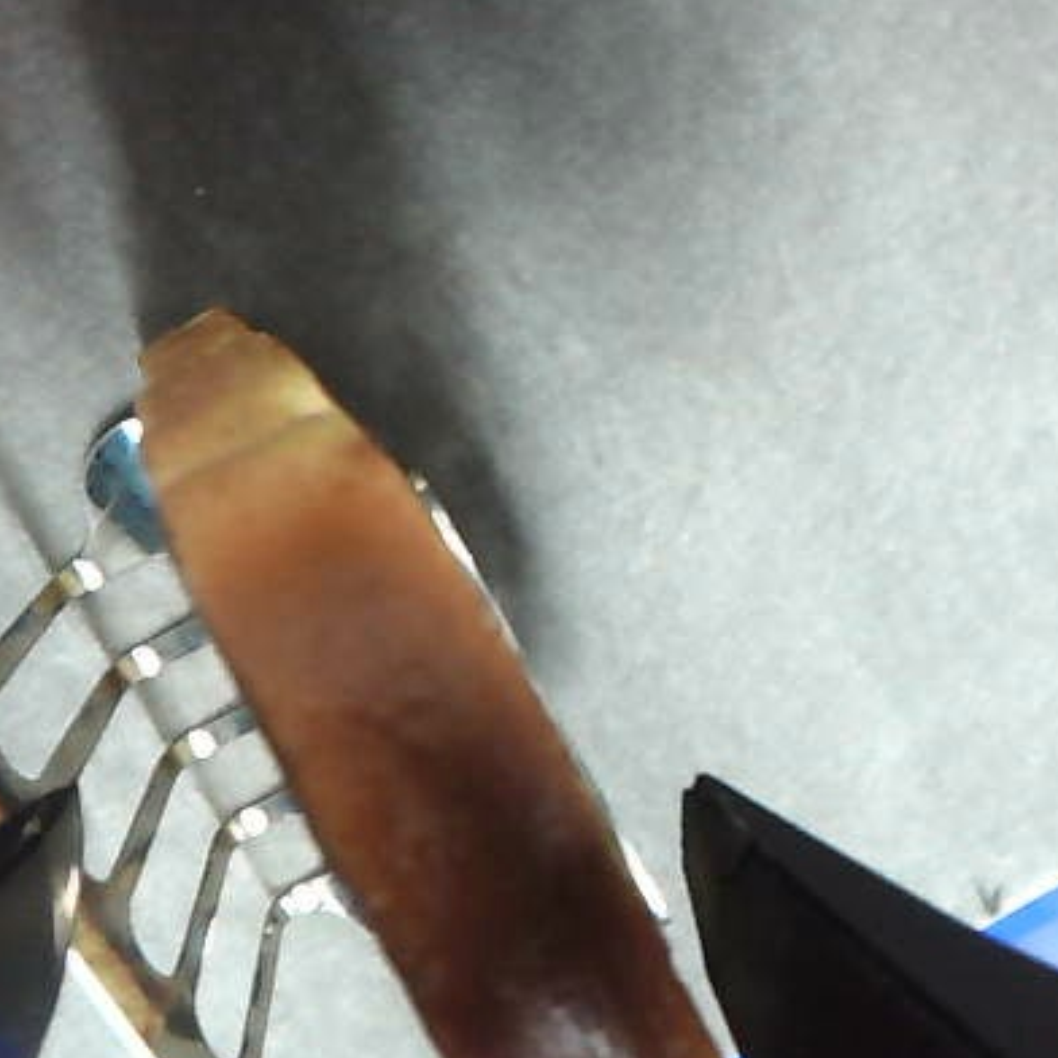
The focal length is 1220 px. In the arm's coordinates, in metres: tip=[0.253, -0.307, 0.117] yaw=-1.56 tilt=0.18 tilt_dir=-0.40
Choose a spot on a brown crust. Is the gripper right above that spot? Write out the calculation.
Brown crust: pixel (392, 819)
Going straight down, the gripper lands at: (394, 868)
Error right in the image: about -0.001 m
Error up in the image: about 0.011 m
Image right, in the arm's axes = (cos(yaw), sin(yaw)) = (cos(-1.56), sin(-1.56)) = (0.011, -1.000)
Image up, in the arm's axes = (-sin(yaw), cos(yaw)) = (1.000, 0.011)
Move = error right * image right + error up * image up = -0.001 * (0.011, -1.000) + 0.011 * (1.000, 0.011) = (0.011, 0.001) m
Goal = tip + move = (0.253, -0.307) + (0.011, 0.001) = (0.264, -0.306) m
Length of the move = sqrt(0.011^2 + 0.001^2) = 0.011 m
Lined up (within 0.02 m)? 0.011 < 0.02, so yes
